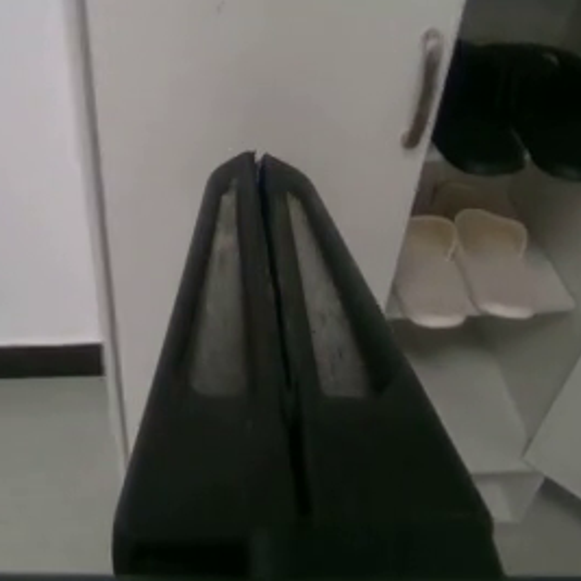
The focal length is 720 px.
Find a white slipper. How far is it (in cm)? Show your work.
Position in the image: (490, 253)
Edge pixels: (458, 264), (525, 264)
Size in the image = 525 − 458 = 67 px
Physical size ≈ 8.3 cm
Distance from the camera = focal length × physical size / size in the image = 720 × 8.3 / 67 = 89.2 cm
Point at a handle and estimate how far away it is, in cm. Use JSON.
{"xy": [412, 142], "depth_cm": 54.9}
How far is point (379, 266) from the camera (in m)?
0.638
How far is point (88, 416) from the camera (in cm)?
109.4
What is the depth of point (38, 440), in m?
1.067
